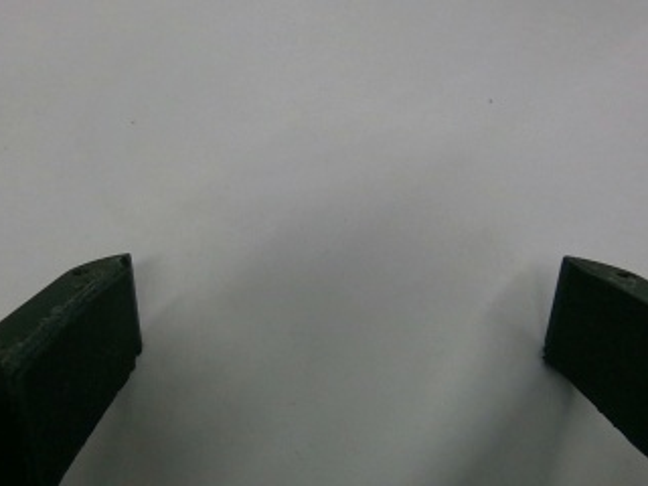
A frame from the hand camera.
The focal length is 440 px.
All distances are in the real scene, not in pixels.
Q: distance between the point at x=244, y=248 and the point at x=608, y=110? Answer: 117 millimetres
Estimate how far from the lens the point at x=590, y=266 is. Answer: 79 millimetres
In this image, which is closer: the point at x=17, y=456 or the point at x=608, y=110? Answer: the point at x=17, y=456
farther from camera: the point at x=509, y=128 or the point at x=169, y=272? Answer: the point at x=509, y=128
